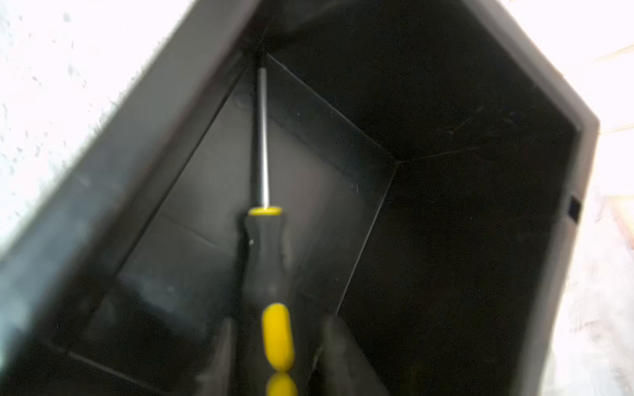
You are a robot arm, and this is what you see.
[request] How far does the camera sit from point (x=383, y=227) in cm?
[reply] ~15.8 cm
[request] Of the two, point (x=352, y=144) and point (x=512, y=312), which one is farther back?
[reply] point (x=352, y=144)
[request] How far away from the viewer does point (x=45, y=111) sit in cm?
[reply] ~9.4 cm
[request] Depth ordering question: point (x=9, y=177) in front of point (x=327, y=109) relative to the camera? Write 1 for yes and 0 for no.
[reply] 1
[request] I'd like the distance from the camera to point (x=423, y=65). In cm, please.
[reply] ~10.6 cm
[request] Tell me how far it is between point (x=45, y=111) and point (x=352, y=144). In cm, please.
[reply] ~14.0 cm
